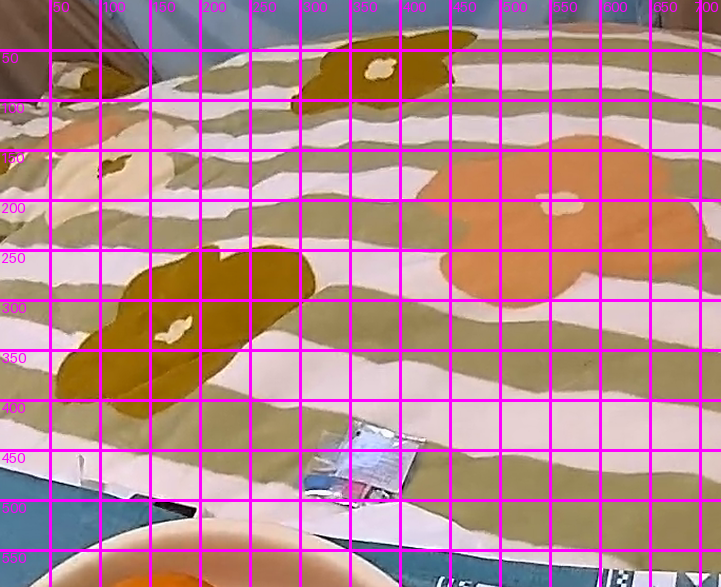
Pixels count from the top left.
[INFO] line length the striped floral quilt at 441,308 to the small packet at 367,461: 164 mm
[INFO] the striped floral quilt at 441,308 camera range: 564 mm
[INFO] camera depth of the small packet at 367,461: 462 mm
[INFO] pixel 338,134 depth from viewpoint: 856 mm
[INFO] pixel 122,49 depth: 1510 mm
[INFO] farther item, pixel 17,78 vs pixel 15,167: pixel 17,78
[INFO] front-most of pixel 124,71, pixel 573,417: pixel 573,417
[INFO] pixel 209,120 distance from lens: 1026 mm
